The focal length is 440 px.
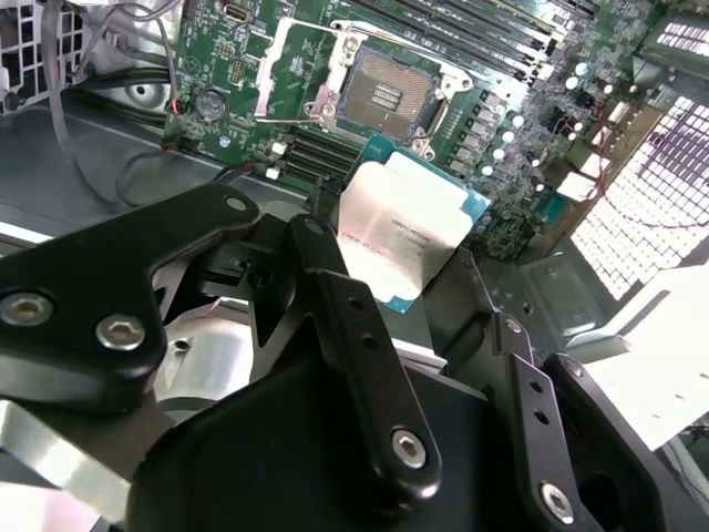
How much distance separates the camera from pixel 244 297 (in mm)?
112

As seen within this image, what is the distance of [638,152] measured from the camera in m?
0.288

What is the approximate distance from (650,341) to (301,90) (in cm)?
26.9

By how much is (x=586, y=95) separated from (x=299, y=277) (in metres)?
0.288

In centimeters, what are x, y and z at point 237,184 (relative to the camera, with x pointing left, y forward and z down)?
(8.3, 31.4, -5.6)

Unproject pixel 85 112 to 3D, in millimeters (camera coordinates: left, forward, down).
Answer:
(193, 313, -108)

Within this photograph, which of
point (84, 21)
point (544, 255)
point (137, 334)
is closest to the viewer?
point (137, 334)

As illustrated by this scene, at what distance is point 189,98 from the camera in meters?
0.307

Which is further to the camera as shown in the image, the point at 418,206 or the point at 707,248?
the point at 707,248

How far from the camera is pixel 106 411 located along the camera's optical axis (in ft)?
0.205

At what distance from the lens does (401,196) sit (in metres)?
0.142

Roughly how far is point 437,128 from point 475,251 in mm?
116

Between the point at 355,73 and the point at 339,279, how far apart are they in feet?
0.786

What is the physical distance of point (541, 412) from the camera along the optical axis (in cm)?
8.8

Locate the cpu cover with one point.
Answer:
(273, 73)

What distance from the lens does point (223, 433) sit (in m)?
0.061

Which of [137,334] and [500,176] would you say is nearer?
[137,334]

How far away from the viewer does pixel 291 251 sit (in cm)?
10.9
